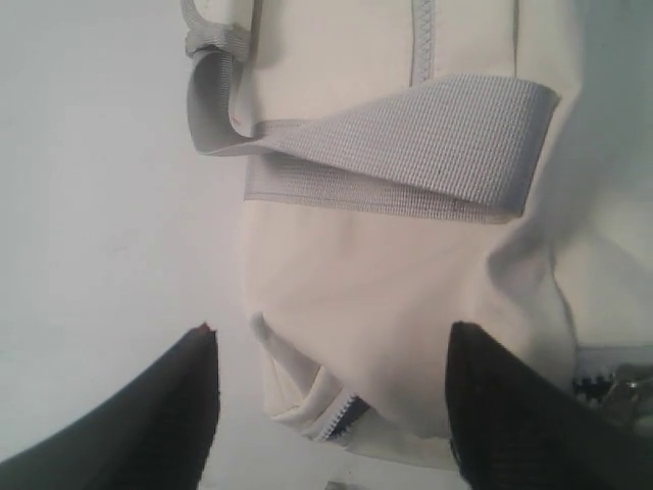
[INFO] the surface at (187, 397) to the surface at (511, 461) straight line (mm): 58
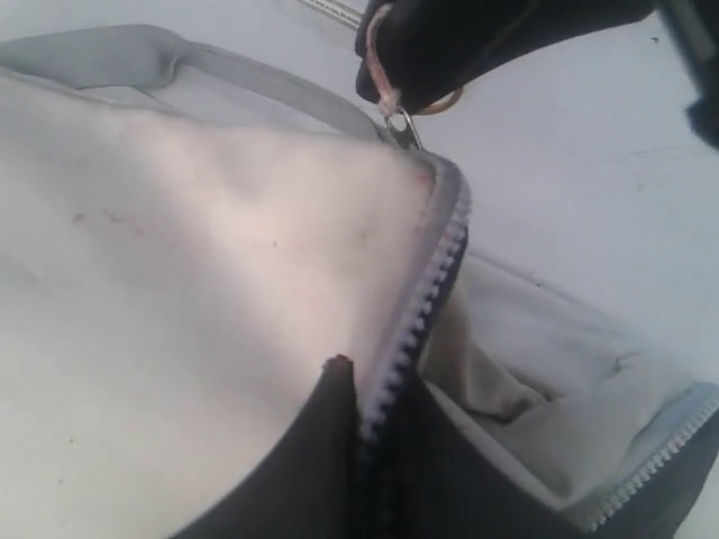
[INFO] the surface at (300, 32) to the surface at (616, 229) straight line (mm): 210
